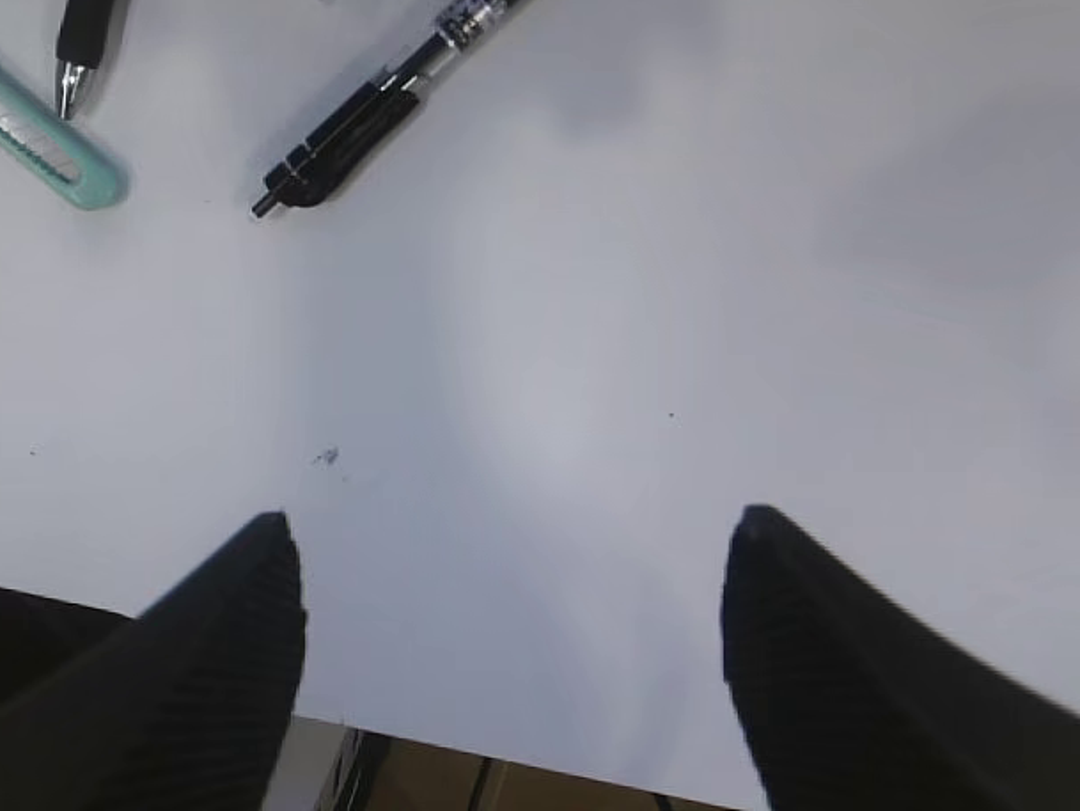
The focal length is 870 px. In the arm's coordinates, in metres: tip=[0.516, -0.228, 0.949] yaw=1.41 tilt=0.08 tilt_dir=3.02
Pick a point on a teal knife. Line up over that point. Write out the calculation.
Teal knife: at (34, 137)
Going straight down, the gripper lands at: (500, 260)
Offset right in the picture ~ -0.133 m
Offset up in the picture ~ 0.036 m
Picture right, in the arm's axes = (cos(yaw), sin(yaw)) = (cos(1.41), sin(1.41)) = (0.160, 0.987)
Picture up, in the arm's axes = (-sin(yaw), cos(yaw)) = (-0.987, 0.160)
Move = offset right * picture right + offset up * picture up = -0.133 * (0.160, 0.987) + 0.036 * (-0.987, 0.160) = (-0.057, -0.126) m
New position = tip + move = (0.516, -0.228) + (-0.057, -0.126) = (0.459, -0.354) m
Length of the move = sqrt((-0.057)**2 + (-0.126)**2) = 0.138 m
Lined up before the move (within 0.02 m)? 0.138 >= 0.02, so no
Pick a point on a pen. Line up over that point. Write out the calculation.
Pen: at (408, 84)
Going straight down, the gripper lands at: (500, 260)
Offset right in the picture ~ -0.026 m
Offset up in the picture ~ 0.052 m
Picture right, in the arm's axes = (cos(yaw), sin(yaw)) = (cos(1.41), sin(1.41)) = (0.160, 0.987)
Picture up, in the arm's axes = (-sin(yaw), cos(yaw)) = (-0.987, 0.160)
Move = offset right * picture right + offset up * picture up = -0.026 * (0.160, 0.987) + 0.052 * (-0.987, 0.160) = (-0.055, -0.017) m
New position = tip + move = (0.516, -0.228) + (-0.055, -0.017) = (0.461, -0.245) m
Length of the move = sqrt((-0.055)**2 + (-0.017)**2) = 0.058 m
Lined up before the move (within 0.02 m)? 0.058 >= 0.02, so no
